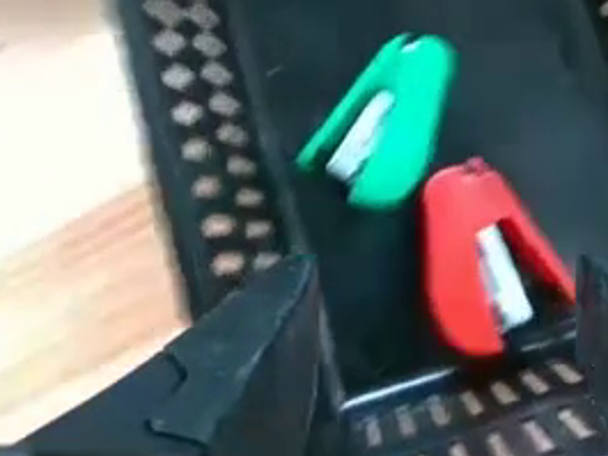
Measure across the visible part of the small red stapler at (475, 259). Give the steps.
Real size ≈ 3.5 cm
Opposite edges: (425, 186), (520, 324)
Size in the image = √((520 - 425)² + (324 - 186)²) = 168 px
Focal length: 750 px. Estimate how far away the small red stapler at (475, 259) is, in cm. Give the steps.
Distance = focal length · real size / size in the image = 750 · 3.5 / 168 = 15.6 cm
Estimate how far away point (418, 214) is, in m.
0.17
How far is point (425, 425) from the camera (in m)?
0.15
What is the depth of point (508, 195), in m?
0.16
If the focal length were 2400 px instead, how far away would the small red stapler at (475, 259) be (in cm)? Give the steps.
Distance = focal length · real size / size in the image = 2400 · 3.5 / 168 = 50.0 cm
